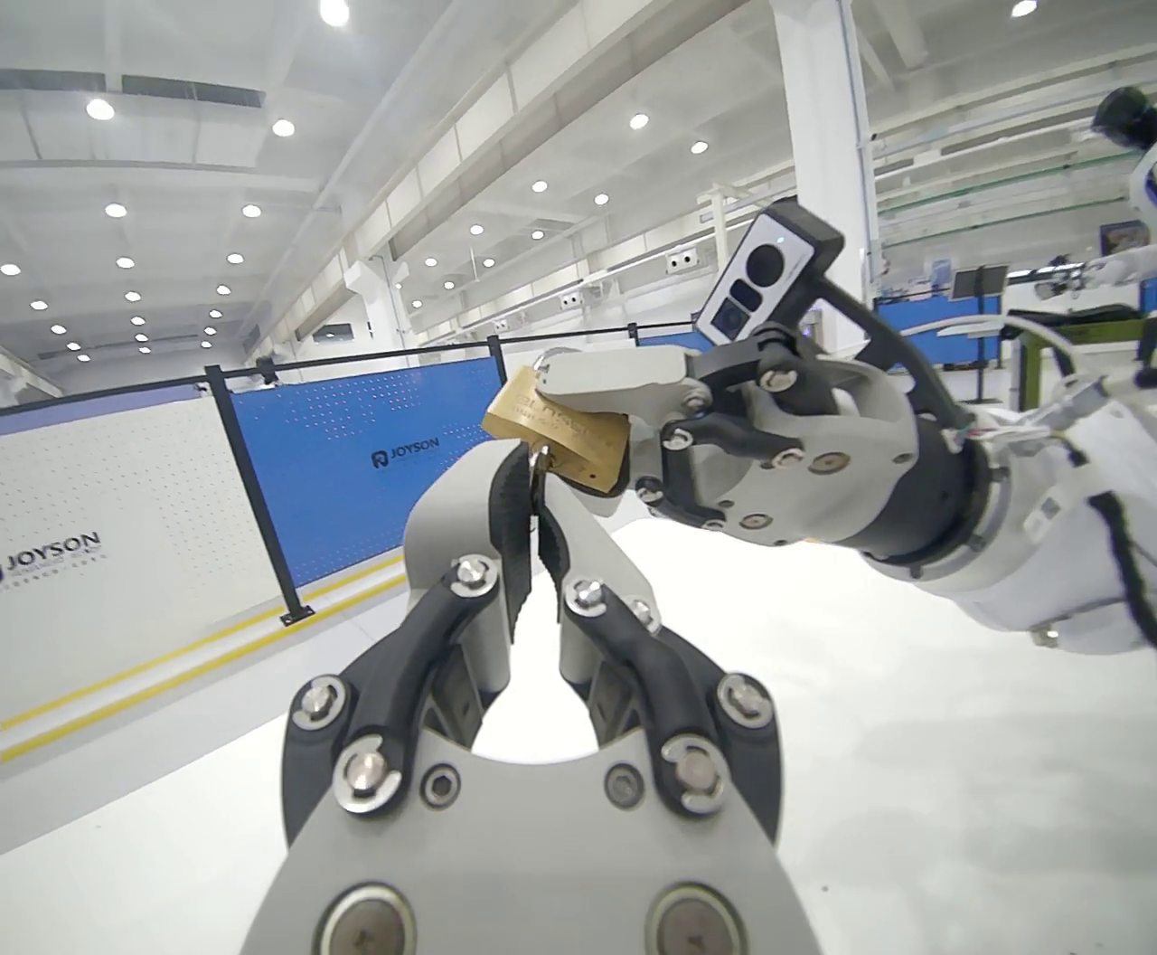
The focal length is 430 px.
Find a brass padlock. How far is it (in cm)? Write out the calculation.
Location: (588, 446)
Edge pixels: (496, 396), (623, 460)
Apparent span = √((623 - 496)² + (460 - 396)²) = 142 px
Physical span ≈ 4.7 cm
Depth = focal length × physical span / apparent span = 430 × 4.7 / 142 = 14.2 cm
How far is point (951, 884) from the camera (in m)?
0.199
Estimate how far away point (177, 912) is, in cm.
24.3
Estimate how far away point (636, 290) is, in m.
6.065
